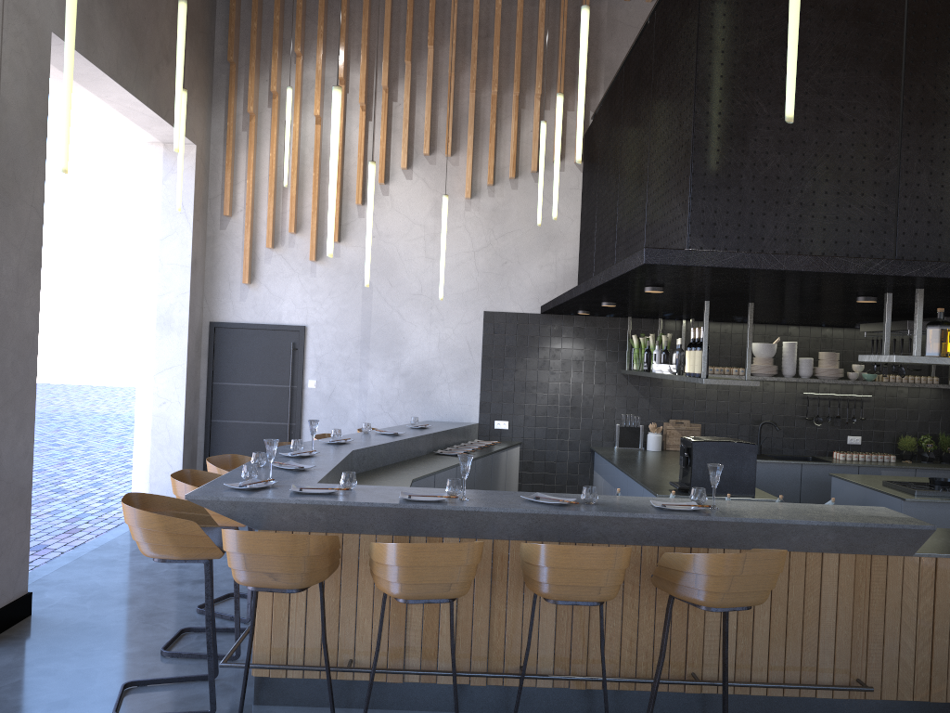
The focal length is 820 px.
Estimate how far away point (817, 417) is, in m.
8.806
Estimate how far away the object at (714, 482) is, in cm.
425.6
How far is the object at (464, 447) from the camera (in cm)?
787.5
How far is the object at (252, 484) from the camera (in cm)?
429.7
